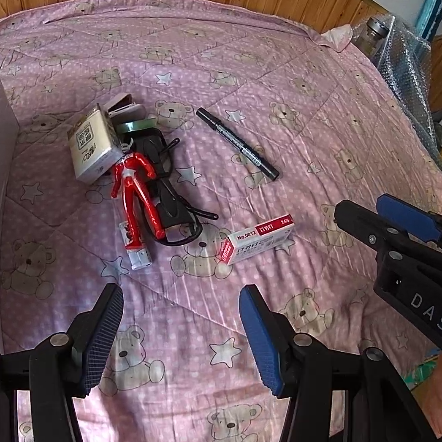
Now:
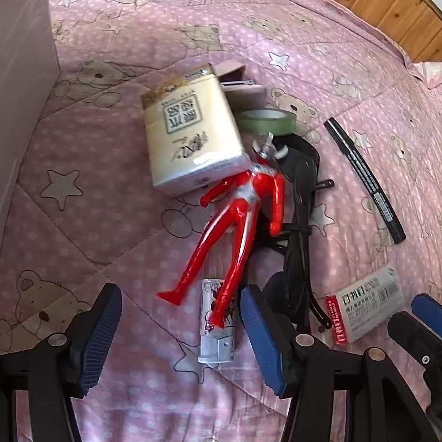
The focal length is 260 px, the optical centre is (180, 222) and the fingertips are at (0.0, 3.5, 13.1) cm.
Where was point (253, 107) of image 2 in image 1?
[136, 119]
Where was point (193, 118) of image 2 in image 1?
[89, 137]
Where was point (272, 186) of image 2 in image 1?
[140, 163]
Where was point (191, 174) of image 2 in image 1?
[91, 167]
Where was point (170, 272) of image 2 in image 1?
[93, 222]
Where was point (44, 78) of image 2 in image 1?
[11, 132]
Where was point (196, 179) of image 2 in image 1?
[96, 169]
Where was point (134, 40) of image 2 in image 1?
[62, 94]
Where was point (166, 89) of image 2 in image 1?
[77, 125]
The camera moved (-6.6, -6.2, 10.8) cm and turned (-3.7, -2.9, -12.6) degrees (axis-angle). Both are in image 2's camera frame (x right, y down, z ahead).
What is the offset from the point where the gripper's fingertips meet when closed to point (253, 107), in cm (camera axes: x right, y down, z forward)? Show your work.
In image 1: (136, 119)
Lens distortion: too large to triangulate
Estimated depth ≈ 18.9 cm
Right of the camera ≈ 5.9 cm
Down from the camera ≈ -9.3 cm
Offset = (right, down, depth) - fingertips = (5.9, -9.3, 18.9) - (0.0, 3.5, 13.1) = (5.9, -12.8, 5.8) cm
Between the fingers? no
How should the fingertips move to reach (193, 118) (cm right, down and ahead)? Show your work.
In image 1: (89, 137)
Lens distortion: too large to triangulate
Estimated depth ≈ 13.8 cm
Right of the camera ≈ 0.7 cm
Down from the camera ≈ -5.8 cm
Offset = (right, down, depth) - fingertips = (0.7, -5.8, 13.8) - (0.0, 3.5, 13.1) = (0.7, -9.3, 0.7) cm
Between the fingers? no
